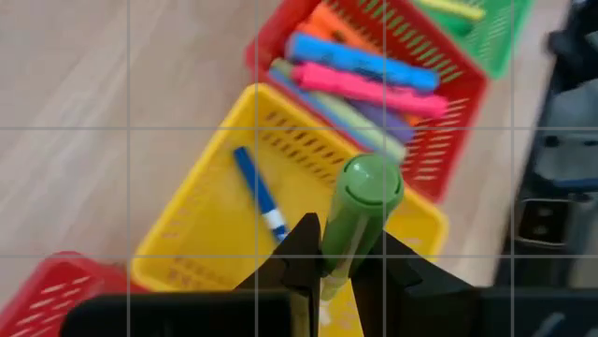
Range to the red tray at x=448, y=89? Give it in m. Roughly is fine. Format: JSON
{"estimate_m": 0.23}

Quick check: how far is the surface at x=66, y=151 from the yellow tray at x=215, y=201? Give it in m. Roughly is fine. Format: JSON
{"estimate_m": 0.09}

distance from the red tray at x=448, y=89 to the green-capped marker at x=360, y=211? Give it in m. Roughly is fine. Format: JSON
{"estimate_m": 0.21}

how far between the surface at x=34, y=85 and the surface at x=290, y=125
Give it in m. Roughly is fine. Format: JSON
{"estimate_m": 0.15}

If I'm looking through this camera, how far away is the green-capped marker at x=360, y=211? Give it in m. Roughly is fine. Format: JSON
{"estimate_m": 0.06}

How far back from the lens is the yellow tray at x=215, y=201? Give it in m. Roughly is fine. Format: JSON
{"estimate_m": 0.20}

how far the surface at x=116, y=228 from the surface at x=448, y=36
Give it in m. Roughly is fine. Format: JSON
{"estimate_m": 0.25}

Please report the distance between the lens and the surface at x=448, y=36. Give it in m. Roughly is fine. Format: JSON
{"estimate_m": 0.21}

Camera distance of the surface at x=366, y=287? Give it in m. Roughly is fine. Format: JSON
{"estimate_m": 0.08}

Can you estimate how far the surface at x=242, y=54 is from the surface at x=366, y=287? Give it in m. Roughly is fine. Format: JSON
{"estimate_m": 0.19}

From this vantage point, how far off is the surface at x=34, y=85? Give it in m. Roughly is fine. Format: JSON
{"estimate_m": 0.17}

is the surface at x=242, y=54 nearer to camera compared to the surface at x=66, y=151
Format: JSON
{"estimate": false}

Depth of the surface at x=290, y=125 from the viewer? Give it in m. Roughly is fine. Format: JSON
{"estimate_m": 0.18}

